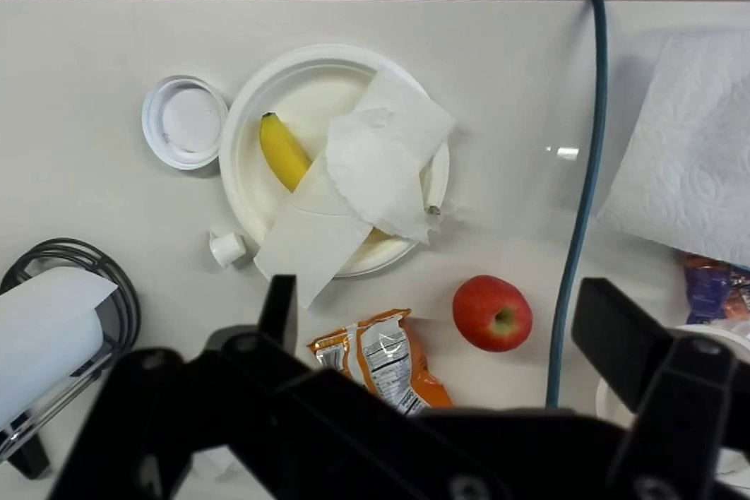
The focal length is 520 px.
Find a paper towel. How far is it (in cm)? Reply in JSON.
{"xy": [709, 147], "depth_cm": 40.3}
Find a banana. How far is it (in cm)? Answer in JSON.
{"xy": [281, 152], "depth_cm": 49.7}
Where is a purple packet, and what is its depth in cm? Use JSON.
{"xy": [704, 287], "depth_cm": 48.0}
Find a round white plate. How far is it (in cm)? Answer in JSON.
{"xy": [306, 87], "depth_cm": 50.6}
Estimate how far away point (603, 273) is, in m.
0.510
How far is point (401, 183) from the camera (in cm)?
48.5
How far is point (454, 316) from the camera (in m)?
0.511
